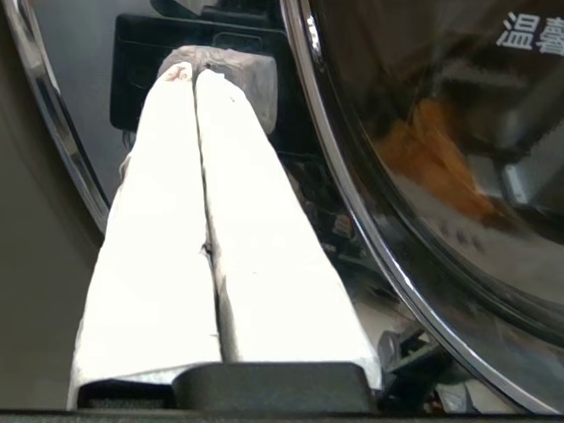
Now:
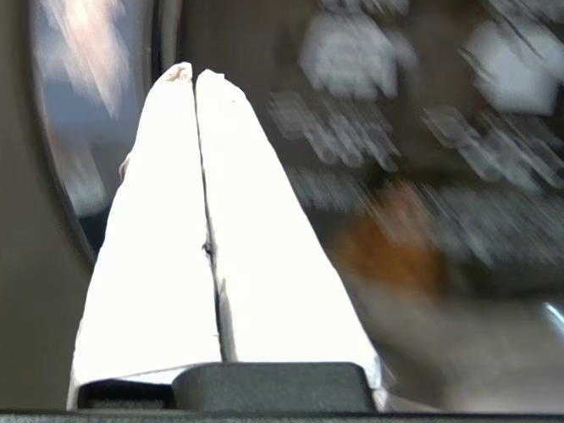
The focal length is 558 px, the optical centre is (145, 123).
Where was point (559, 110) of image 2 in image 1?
out of view
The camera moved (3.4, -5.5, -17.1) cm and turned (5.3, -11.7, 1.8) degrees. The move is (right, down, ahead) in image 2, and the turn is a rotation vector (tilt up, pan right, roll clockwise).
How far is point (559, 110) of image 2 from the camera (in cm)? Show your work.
Match in image 1: out of view, so can't triangulate
Estimated depth ≈ 20.8 cm
